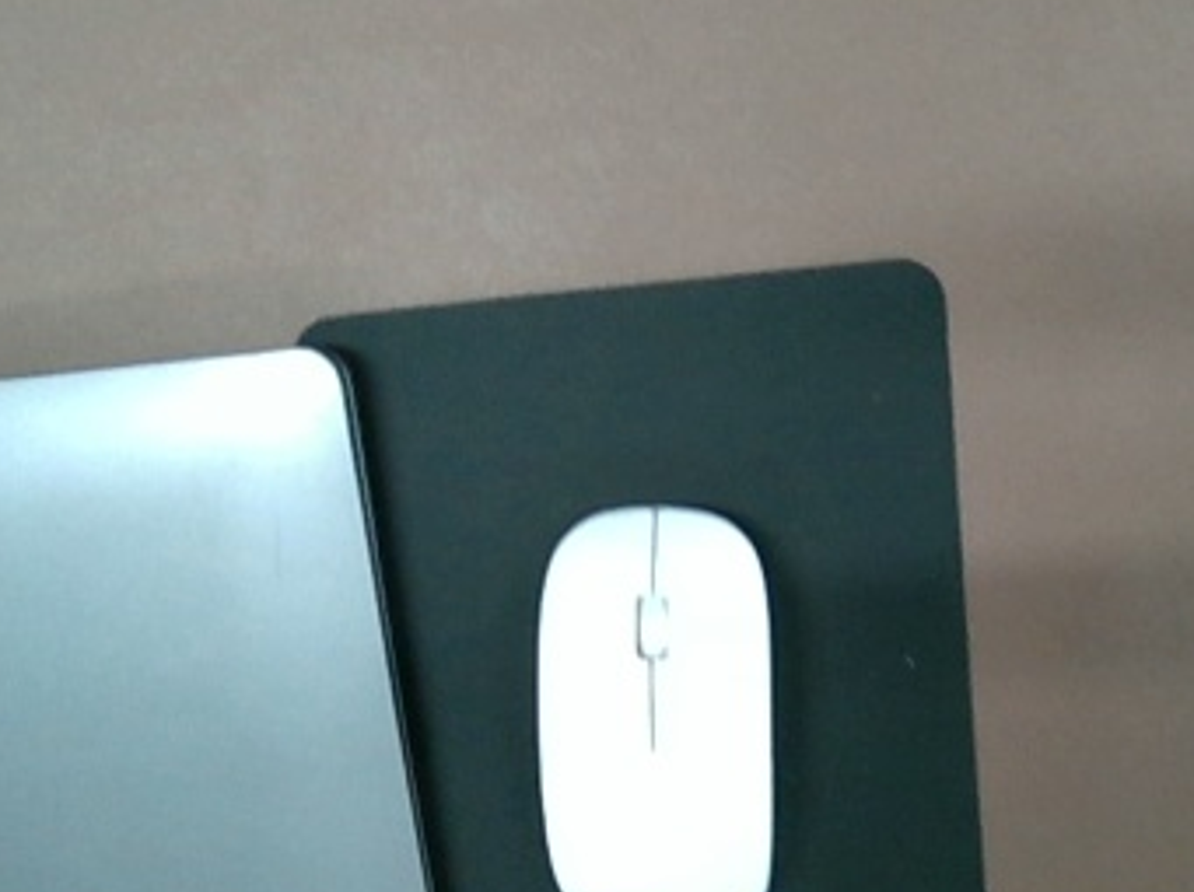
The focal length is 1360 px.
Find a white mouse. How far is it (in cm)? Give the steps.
Pixel: (653, 592)
Opposite edges: (540, 720), (772, 720)
Apparent span = 772 − 540 = 232 px
Actual span ≈ 5.8 cm
Depth = focal length × actual span / apparent span = 1360 × 5.8 / 232 = 34.0 cm
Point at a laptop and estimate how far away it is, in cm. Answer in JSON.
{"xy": [1, 680], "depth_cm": 35.3}
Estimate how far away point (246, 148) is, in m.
0.334
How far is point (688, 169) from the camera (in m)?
0.328
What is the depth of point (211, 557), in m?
0.343
